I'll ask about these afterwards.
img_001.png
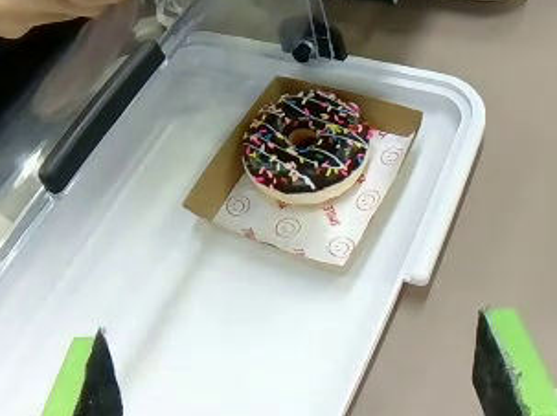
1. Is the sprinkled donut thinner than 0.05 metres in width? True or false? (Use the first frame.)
false
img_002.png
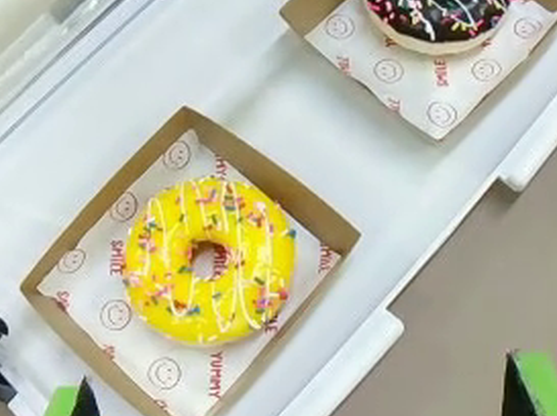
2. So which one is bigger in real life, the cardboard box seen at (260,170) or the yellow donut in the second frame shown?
the cardboard box
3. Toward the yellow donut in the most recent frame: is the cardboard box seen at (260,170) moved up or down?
down
